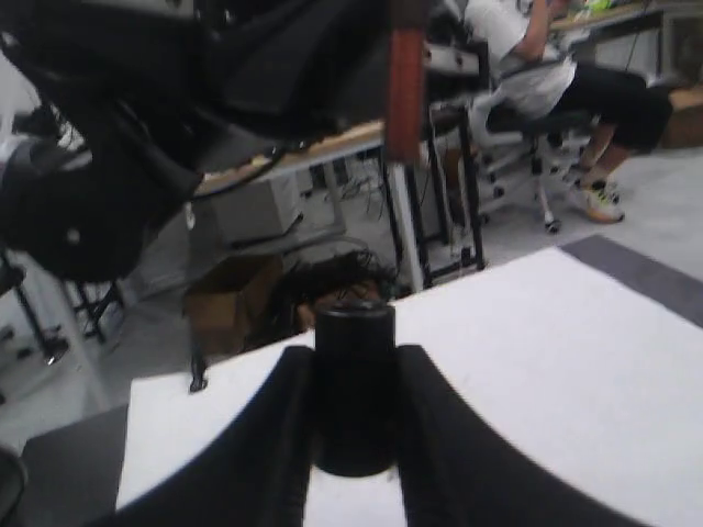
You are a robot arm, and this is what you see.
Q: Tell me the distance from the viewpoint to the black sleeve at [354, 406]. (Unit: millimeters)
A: 106 millimeters.
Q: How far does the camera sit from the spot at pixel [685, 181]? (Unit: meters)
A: 2.591 meters.
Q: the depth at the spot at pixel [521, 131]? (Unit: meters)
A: 2.383 meters.
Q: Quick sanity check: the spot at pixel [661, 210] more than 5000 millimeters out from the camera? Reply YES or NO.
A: NO.
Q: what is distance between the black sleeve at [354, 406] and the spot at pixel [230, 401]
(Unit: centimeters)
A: 55.5 centimeters.
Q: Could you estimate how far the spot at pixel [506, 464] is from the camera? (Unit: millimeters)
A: 74 millimeters.
